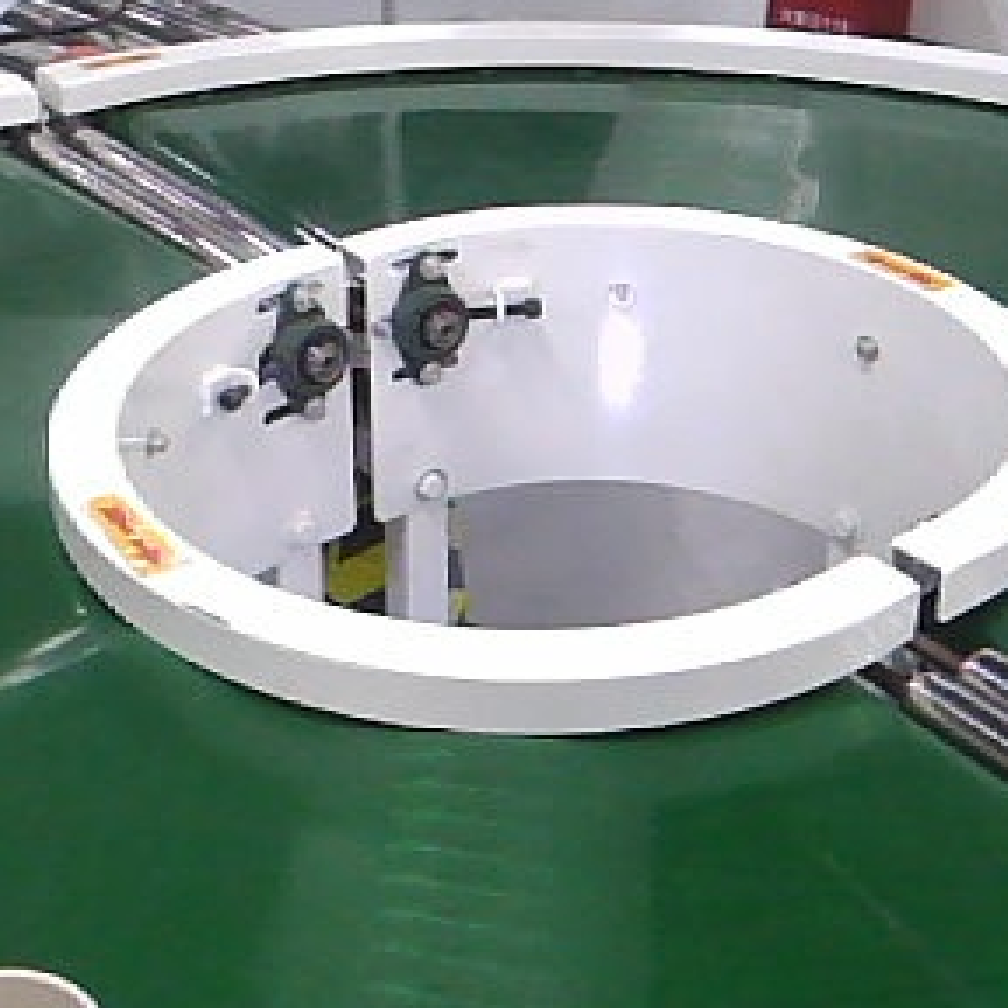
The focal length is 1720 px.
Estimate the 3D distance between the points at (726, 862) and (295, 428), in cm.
60.0
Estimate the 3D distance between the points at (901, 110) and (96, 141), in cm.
80.7
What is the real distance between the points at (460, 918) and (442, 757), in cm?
10.2
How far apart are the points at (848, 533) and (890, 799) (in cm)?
54.7
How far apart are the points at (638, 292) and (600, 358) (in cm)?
6.5
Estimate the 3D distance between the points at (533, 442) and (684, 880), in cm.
67.7
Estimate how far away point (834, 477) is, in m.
1.311
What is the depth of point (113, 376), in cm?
108.6
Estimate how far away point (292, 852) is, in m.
0.755
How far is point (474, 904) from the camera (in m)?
0.728
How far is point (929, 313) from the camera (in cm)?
119.6
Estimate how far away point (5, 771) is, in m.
0.810
